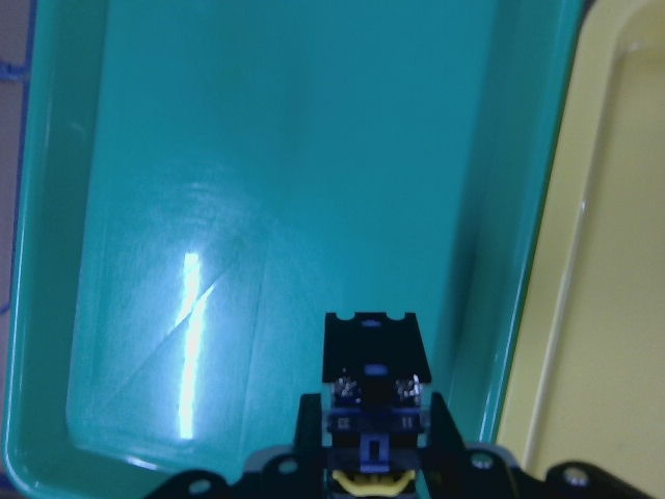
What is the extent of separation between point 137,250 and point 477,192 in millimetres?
180

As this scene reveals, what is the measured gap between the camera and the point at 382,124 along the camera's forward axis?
0.777 feet

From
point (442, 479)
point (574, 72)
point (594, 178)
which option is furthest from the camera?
point (594, 178)

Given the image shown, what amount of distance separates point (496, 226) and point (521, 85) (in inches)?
2.53

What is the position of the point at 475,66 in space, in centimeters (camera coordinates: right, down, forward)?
(6.6, -8.7, 22.8)

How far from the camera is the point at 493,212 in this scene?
22.9cm

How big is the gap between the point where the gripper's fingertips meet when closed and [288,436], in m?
0.113

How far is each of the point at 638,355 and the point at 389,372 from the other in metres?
0.158

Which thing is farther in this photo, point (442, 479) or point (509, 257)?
point (509, 257)

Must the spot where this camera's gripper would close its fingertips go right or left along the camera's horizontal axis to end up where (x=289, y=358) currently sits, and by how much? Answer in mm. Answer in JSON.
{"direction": "left", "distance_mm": 36}

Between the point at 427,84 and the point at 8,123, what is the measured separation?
0.230 meters

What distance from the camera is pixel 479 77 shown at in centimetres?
22.8

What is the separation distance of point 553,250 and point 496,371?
59 mm

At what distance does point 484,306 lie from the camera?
0.226 metres

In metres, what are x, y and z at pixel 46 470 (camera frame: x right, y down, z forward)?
(-0.158, 0.121, 0.264)

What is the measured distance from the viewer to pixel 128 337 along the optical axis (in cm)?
26.8

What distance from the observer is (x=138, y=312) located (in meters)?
0.266

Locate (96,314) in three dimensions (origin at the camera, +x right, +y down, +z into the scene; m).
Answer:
(-0.133, 0.036, 0.269)

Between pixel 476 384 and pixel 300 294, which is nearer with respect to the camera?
pixel 476 384

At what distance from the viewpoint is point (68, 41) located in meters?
0.242

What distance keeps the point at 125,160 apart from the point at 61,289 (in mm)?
79

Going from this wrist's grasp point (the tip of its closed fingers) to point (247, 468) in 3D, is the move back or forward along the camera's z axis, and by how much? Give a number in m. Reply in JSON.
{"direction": "back", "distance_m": 0.045}

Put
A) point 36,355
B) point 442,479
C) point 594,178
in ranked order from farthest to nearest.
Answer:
point 36,355
point 594,178
point 442,479

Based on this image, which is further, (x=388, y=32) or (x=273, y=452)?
(x=388, y=32)

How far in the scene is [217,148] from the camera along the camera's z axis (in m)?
0.251

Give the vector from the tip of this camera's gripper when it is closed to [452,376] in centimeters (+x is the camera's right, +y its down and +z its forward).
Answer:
(4.7, 0.6, 8.1)

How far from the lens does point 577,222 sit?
0.656 ft
